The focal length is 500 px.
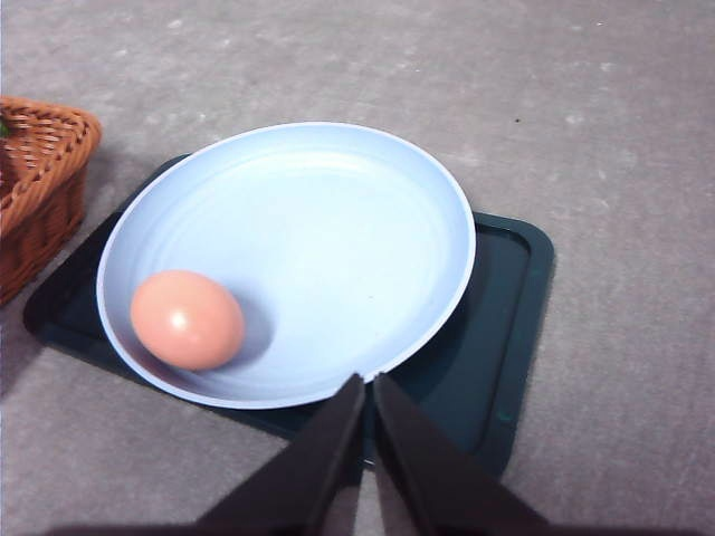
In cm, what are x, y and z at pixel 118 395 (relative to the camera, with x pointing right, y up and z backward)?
(-12.1, -6.3, -24.7)

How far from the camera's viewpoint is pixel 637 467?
0.690 ft

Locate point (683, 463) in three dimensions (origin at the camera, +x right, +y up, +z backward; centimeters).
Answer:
(13.1, -8.2, -21.0)

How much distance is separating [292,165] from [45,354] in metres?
0.17

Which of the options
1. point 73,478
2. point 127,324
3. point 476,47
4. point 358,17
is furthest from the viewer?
point 358,17

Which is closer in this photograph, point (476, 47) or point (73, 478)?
point (73, 478)

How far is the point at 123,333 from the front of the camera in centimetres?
24.0

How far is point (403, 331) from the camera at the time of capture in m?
0.25

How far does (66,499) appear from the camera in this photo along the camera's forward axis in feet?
0.71

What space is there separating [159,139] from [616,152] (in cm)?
32.9

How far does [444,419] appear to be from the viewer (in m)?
0.23

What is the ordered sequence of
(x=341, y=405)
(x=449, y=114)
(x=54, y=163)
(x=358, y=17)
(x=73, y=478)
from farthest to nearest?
(x=358, y=17)
(x=449, y=114)
(x=54, y=163)
(x=73, y=478)
(x=341, y=405)

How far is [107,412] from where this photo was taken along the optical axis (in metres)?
0.24

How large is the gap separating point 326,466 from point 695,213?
0.30 metres

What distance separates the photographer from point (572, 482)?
208 millimetres

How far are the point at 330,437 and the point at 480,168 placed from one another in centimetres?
28.2

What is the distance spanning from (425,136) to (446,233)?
0.12m

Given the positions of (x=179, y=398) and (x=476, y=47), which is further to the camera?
(x=476, y=47)

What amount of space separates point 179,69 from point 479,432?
15.90 inches

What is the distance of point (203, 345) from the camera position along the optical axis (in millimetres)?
223

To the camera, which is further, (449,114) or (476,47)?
(476,47)

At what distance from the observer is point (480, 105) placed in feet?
1.27

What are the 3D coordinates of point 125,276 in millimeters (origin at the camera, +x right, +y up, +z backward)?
(-128, -5, -270)
